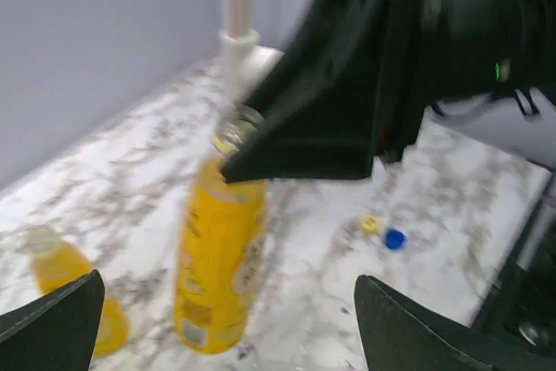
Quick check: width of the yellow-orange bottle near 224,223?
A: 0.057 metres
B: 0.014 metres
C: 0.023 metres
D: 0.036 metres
A: 0.057 metres
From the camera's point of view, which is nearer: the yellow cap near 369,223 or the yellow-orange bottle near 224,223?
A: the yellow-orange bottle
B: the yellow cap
A: the yellow-orange bottle
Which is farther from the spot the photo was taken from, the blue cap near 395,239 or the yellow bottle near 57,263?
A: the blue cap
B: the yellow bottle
A: the blue cap
